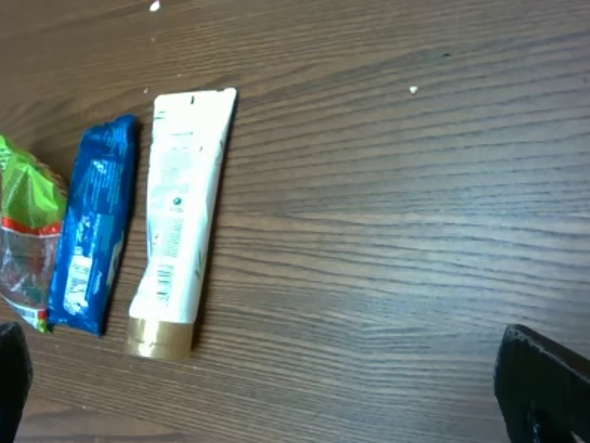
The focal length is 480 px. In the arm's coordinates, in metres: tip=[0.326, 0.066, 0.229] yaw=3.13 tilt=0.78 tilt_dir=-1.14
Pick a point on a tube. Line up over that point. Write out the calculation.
Tube: pixel (193, 115)
Where the gripper would land: (410, 317)
Gap right in the picture ≈ -0.161 m
Gap up in the picture ≈ 0.159 m
Picture right, in the arm's axes = (cos(yaw), sin(yaw)) = (cos(3.13), sin(3.13)) = (-1.000, 0.012)
Picture up, in the arm's axes = (-sin(yaw), cos(yaw)) = (-0.012, -1.000)
Move = gap right × picture right + gap up × picture up = -0.161 × (-1.000, 0.012) + 0.159 × (-0.012, -1.000) = (0.159, -0.161) m
Target = tip + move = (0.326, 0.066) + (0.159, -0.161) = (0.485, -0.095) m
Distance to move = √(0.159² + (-0.161)²) = 0.226 m
Already lined up (within 0.02 m)? 0.226 ≥ 0.02, so no
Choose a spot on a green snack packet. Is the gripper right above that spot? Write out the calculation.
Green snack packet: pixel (15, 244)
Where the gripper would land: (410, 317)
Gap right in the picture ≈ -0.306 m
Gap up in the picture ≈ 0.053 m
Picture right, in the arm's axes = (cos(yaw), sin(yaw)) = (cos(3.13), sin(3.13)) = (-1.000, 0.012)
Picture up, in the arm's axes = (-sin(yaw), cos(yaw)) = (-0.012, -1.000)
Move = gap right × picture right + gap up × picture up = -0.306 × (-1.000, 0.012) + 0.053 × (-0.012, -1.000) = (0.305, -0.057) m
Target = tip + move = (0.326, 0.066) + (0.305, -0.057) = (0.631, 0.009) m
Distance to move = √(0.305² + (-0.057)²) = 0.310 m
Lined up (within 0.02 m)? 0.310 ≥ 0.02, so no
